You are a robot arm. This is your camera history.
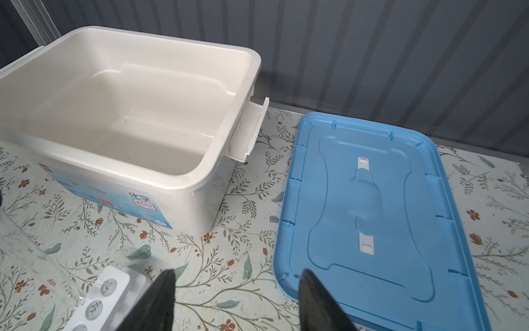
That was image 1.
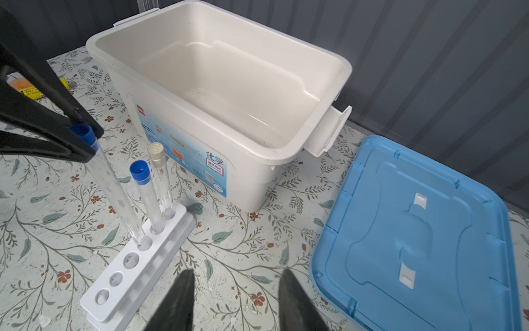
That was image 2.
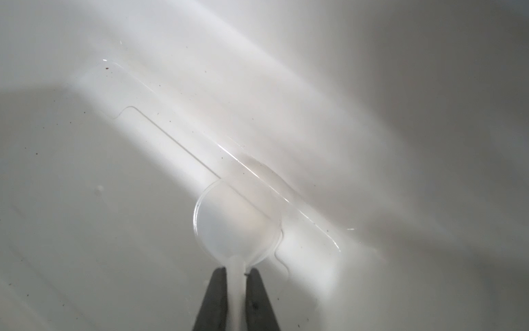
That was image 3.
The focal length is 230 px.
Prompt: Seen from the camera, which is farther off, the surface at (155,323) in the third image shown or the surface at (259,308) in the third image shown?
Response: I'd go with the surface at (155,323) in the third image shown.

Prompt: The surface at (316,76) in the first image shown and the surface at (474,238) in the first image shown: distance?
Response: roughly 35.0 centimetres

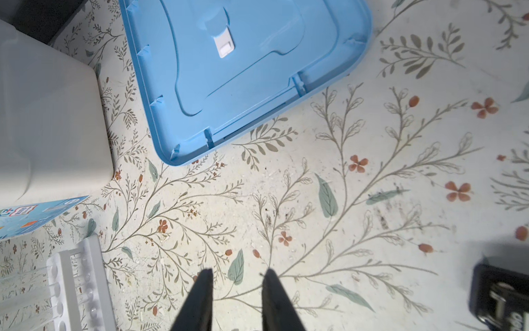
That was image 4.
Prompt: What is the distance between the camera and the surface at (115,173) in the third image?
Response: Close to 17.9 centimetres.

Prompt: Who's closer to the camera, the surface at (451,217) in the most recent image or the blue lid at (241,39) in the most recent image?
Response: The surface at (451,217) in the most recent image is closest.

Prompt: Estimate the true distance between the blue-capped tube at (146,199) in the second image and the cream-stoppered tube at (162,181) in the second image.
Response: Roughly 2.4 centimetres.

